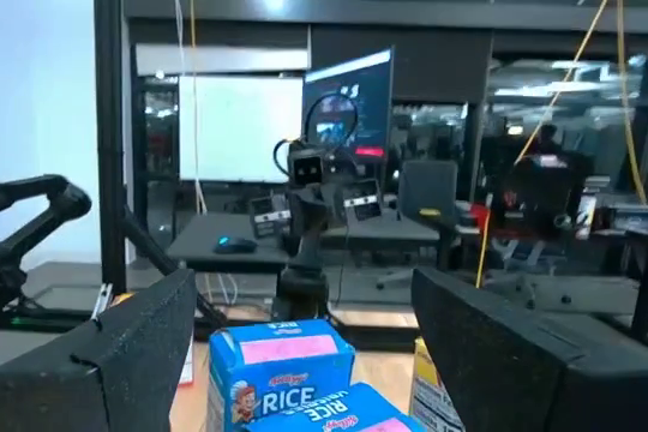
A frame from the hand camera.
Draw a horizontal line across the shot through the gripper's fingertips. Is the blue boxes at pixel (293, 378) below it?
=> Yes.
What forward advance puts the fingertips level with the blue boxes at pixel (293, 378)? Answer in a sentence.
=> Projected onto the approach axis, the distance from the fingertips to the blue boxes at pixel (293, 378) comes to 2.8 in.
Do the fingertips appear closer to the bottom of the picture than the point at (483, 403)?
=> No.
